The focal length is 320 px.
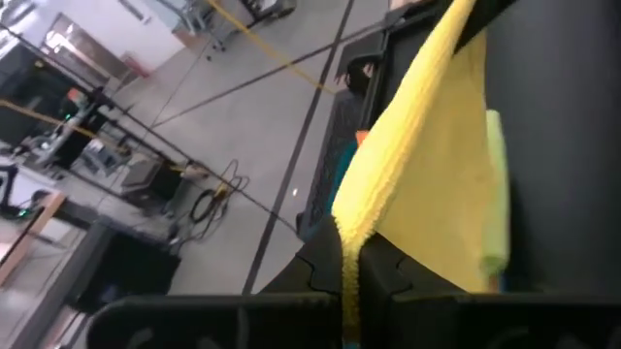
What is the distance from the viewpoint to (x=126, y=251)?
7.191 ft

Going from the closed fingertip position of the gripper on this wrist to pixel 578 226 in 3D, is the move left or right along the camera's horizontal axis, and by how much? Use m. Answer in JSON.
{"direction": "right", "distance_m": 0.227}

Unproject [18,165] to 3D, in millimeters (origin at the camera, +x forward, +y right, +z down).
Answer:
(2294, -2171, -95)

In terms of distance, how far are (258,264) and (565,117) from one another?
174.0 cm

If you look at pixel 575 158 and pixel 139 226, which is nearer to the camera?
pixel 575 158

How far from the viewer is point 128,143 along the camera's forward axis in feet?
9.809

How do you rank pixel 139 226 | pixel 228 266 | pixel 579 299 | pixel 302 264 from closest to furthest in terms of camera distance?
pixel 579 299
pixel 302 264
pixel 228 266
pixel 139 226

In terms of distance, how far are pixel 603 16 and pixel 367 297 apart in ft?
1.660

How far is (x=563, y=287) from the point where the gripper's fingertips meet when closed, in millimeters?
260

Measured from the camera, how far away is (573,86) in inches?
13.80

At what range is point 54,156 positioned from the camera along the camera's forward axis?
2.397 meters

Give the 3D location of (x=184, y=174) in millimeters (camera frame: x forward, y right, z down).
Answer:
(2952, -1207, -38)

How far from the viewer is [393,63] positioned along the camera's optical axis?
1.913ft

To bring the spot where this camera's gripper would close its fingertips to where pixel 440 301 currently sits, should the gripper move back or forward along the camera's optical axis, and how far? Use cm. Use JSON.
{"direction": "back", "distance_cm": 6.8}

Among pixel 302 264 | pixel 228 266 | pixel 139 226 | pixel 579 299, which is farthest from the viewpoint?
pixel 139 226

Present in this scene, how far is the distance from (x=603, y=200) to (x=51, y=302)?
9.157 ft

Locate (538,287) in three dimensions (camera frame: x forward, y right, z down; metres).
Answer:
(0.269, 0.195, 0.095)

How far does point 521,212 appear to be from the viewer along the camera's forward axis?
0.311 metres

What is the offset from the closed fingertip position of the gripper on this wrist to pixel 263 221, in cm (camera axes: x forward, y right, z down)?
(195.6, -33.5, 26.6)

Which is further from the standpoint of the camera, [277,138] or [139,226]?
[139,226]

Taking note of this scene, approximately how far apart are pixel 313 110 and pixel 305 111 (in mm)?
93

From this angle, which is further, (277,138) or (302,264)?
(277,138)

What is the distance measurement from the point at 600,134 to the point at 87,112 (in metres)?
3.033

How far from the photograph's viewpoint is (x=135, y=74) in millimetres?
5447

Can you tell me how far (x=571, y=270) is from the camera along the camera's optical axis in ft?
0.863

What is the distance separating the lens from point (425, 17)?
58.4cm

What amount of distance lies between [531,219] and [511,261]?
47 millimetres
